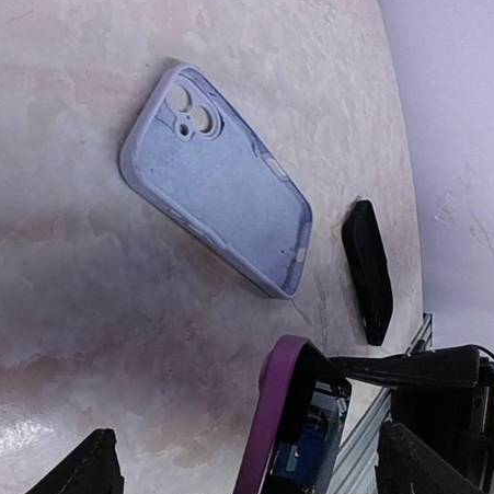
Prompt: Up or down in the image to point at the phone case seen at (194, 158)?
Response: up

Prompt: Would a 20 centimeters advance of the TCP along its approach vector fall short of the phone case seen at (194, 158)?
Response: Nope

Prompt: Please report the left/right offset of the phone case seen at (194, 158) from the gripper. Report lengths in centimeters. Leave out the unit. Use signs: + is left.
Response: 2.6

